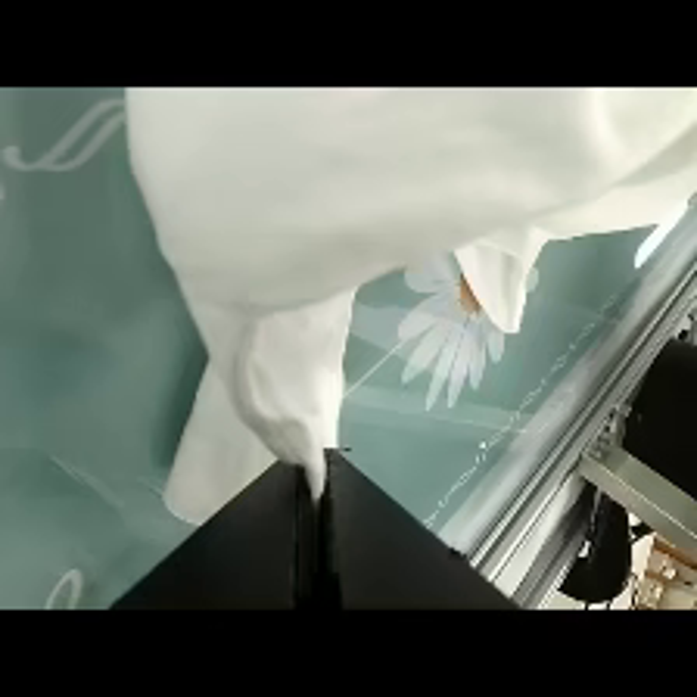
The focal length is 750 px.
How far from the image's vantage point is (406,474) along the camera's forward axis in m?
0.31

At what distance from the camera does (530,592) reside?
1.778 feet

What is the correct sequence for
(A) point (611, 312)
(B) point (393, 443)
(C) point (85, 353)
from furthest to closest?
(A) point (611, 312) > (B) point (393, 443) > (C) point (85, 353)

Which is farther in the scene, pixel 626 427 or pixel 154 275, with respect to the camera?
pixel 626 427

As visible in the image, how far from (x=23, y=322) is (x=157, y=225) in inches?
1.50

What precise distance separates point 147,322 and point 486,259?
168 millimetres

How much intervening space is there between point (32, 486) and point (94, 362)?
30mm

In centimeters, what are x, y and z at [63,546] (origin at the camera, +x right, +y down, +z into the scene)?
(-6.1, 4.3, 17.4)

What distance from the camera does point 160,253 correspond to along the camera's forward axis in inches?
6.54

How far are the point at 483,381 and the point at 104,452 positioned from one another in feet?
0.69

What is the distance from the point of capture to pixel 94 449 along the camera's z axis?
0.17 meters

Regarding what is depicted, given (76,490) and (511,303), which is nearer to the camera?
(76,490)

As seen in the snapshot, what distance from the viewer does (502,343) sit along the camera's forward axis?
0.35 metres

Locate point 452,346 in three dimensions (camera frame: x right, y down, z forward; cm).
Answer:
(5.2, -0.6, 30.5)

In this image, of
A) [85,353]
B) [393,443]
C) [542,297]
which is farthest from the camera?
[542,297]

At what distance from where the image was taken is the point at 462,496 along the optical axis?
1.217ft

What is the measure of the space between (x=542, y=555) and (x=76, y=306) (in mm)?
451

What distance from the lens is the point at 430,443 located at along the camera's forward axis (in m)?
0.32

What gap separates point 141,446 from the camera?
0.18 metres

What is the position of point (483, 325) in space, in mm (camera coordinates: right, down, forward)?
(69, -15, 323)

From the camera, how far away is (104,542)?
0.603ft

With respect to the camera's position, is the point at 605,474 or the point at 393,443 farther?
the point at 605,474

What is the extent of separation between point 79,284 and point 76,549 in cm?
6.6
